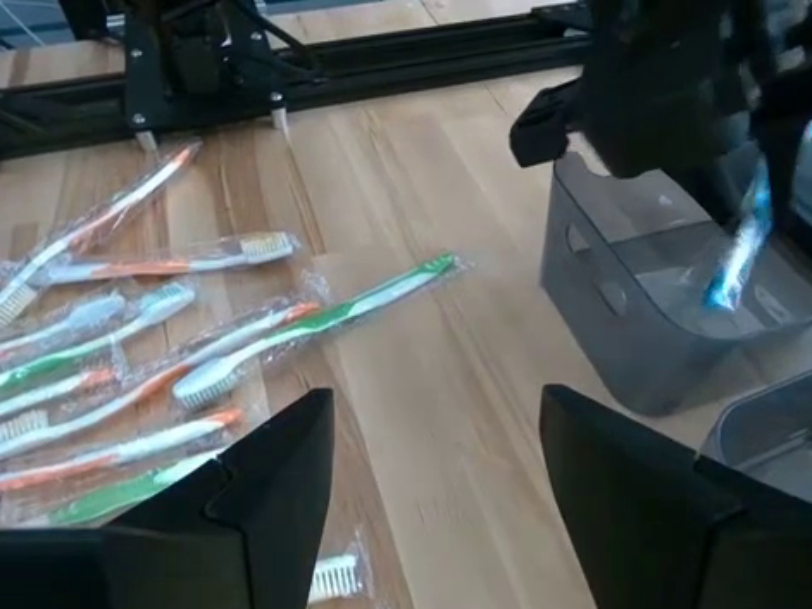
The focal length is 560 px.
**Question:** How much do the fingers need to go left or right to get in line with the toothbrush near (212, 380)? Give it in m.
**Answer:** left 0.108

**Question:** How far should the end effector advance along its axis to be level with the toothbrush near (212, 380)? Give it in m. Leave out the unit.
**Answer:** 0.180

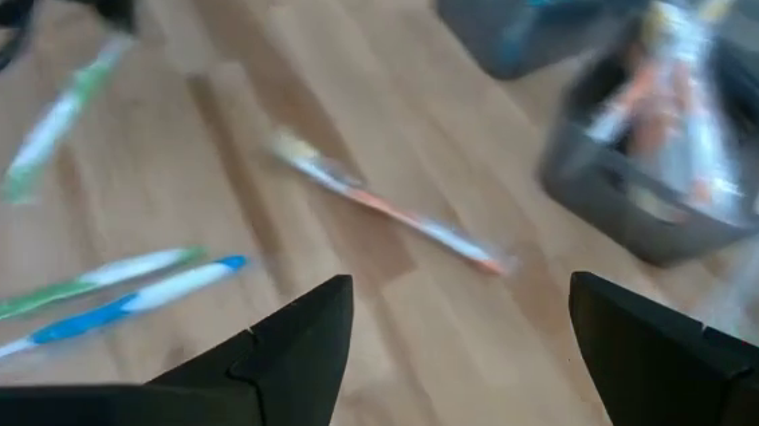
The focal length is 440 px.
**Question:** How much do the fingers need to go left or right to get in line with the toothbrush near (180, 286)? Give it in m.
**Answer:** left 0.168

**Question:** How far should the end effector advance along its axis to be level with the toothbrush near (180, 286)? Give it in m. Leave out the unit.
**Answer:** 0.145

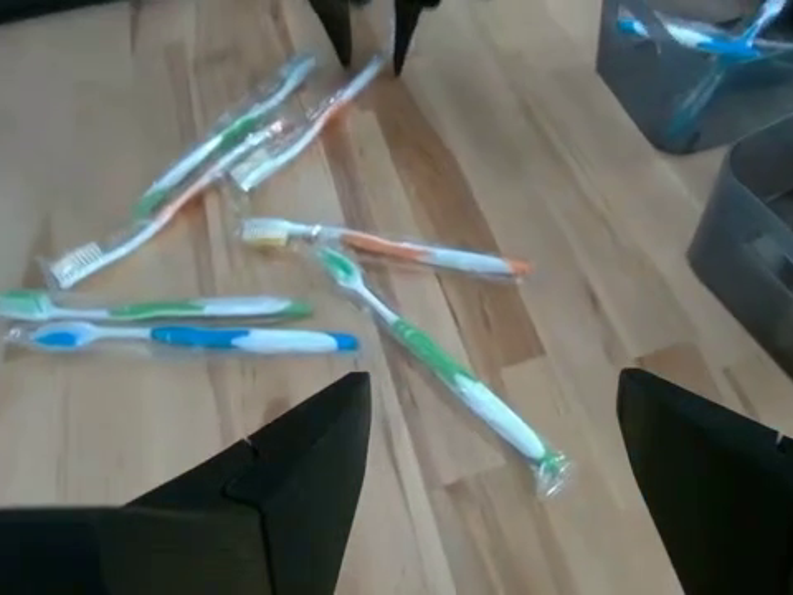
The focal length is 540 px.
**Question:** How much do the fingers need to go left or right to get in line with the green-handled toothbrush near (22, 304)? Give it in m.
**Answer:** left 0.275

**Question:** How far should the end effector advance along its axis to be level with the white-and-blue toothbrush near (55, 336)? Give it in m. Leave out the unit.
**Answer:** 0.190

